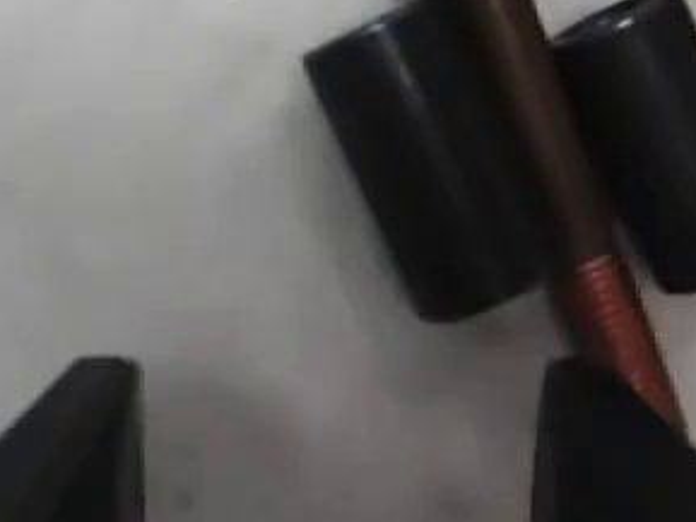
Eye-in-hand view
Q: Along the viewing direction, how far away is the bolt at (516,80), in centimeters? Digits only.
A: 13.5
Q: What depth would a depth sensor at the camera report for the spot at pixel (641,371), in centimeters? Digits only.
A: 14.4
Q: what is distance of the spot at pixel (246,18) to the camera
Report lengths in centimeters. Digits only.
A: 14.1
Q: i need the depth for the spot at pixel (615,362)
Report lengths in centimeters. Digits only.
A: 14.4
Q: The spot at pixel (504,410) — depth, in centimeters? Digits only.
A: 15.3
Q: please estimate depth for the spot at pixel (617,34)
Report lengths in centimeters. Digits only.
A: 13.7
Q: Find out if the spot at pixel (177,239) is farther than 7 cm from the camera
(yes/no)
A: yes
